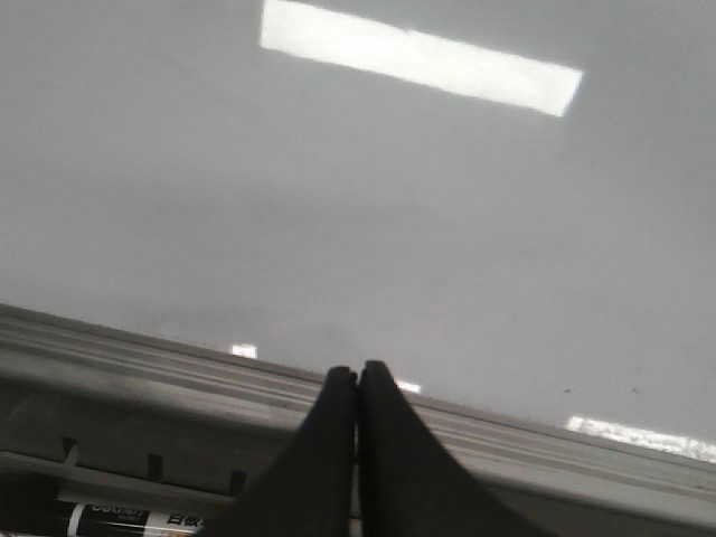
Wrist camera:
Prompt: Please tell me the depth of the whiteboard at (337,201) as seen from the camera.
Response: 0.180 meters

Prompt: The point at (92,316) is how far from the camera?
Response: 0.172 meters

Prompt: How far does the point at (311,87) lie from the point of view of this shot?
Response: 0.180 meters

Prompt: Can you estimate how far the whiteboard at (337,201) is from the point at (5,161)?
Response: 0.102 meters

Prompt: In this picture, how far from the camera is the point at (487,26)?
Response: 0.189 meters

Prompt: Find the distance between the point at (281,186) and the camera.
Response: 0.178 meters

